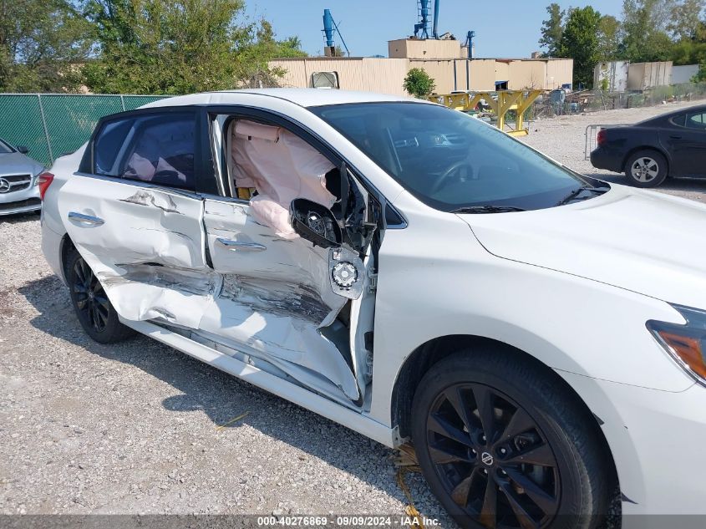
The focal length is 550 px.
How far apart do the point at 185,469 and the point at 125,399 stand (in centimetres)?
93

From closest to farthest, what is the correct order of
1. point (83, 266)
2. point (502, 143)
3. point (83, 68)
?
point (502, 143), point (83, 266), point (83, 68)

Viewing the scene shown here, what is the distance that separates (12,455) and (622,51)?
82441 mm

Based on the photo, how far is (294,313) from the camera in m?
3.08

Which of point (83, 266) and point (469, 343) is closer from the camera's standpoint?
point (469, 343)

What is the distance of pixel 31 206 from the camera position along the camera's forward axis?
9.09 meters

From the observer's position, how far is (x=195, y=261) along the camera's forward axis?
330 cm

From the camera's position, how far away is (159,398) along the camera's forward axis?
11.5 ft

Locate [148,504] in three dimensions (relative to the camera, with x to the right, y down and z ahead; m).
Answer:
(-0.95, 1.12, 2.59)

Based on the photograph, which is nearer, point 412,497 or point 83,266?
point 412,497

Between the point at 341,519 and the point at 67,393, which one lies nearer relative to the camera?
the point at 341,519

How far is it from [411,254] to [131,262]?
89.0 inches

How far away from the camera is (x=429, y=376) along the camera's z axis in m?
2.23

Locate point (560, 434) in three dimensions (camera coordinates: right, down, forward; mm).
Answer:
(702, 578, 1880)

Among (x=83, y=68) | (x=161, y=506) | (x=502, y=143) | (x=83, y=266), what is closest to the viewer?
(x=161, y=506)

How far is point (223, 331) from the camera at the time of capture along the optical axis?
3.20 m

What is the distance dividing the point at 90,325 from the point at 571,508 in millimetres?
3633

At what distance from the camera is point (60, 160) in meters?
4.54

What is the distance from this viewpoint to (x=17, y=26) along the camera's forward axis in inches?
683

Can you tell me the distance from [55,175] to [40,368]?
4.86 ft

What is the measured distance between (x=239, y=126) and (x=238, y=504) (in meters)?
2.02

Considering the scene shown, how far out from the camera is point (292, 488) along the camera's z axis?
265cm

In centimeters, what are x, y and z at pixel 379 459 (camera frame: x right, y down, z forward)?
(14, 99, 283)
